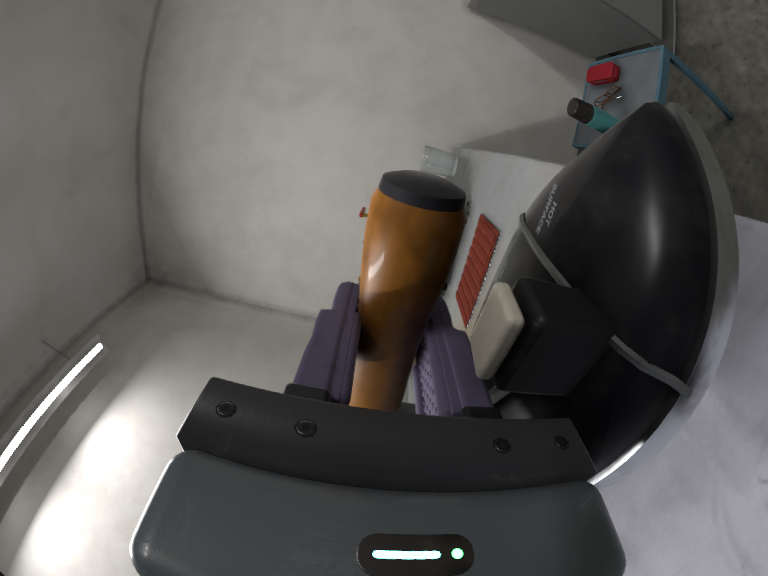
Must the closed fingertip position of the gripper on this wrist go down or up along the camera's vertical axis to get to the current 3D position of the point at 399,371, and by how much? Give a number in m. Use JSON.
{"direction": "down", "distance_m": 0.025}

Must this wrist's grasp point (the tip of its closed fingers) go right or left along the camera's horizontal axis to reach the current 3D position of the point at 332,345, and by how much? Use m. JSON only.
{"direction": "left", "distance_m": 0.019}

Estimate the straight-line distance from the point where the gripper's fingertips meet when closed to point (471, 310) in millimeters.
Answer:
595

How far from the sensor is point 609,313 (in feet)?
0.232

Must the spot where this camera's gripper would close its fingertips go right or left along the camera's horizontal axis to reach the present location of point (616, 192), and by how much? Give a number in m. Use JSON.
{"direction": "right", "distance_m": 0.072}

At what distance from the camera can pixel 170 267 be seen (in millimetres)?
1726

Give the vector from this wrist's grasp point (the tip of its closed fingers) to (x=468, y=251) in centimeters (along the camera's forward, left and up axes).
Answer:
(68.7, -23.8, 11.7)

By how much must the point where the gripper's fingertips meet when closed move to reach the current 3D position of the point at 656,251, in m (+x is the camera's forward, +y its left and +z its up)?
(-0.093, -0.073, 0.023)

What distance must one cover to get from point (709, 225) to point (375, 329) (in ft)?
0.413

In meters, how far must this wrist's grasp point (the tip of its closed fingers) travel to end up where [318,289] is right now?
1.634

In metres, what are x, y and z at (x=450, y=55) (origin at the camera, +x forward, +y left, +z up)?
(1.126, -0.316, 1.103)

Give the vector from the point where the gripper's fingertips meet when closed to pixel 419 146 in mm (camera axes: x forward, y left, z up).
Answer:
(1199, -169, 695)

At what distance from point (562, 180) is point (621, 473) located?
11.9 cm

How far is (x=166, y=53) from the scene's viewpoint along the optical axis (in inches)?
42.31

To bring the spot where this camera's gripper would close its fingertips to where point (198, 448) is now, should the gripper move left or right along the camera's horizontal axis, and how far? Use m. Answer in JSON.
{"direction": "left", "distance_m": 0.038}

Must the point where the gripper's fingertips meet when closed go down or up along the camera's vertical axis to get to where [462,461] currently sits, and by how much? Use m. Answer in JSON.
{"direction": "down", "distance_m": 0.023}

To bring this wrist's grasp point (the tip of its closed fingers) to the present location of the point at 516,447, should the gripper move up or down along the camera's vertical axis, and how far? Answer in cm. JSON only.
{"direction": "down", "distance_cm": 2.4}

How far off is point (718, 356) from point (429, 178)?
0.116m

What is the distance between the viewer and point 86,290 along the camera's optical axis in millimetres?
1166

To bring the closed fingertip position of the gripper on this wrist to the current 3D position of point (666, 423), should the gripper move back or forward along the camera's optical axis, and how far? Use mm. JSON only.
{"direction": "back", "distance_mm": 94}
